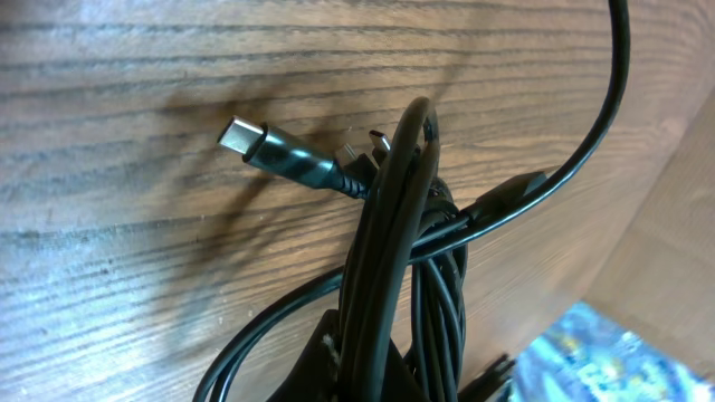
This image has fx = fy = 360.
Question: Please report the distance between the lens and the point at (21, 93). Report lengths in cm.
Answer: 7.7

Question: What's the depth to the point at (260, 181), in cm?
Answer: 12.6

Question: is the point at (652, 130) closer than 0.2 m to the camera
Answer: No.

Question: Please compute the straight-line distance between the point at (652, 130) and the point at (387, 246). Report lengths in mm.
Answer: 573

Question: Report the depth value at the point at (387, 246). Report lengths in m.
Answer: 0.075

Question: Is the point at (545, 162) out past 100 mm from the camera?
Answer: Yes.

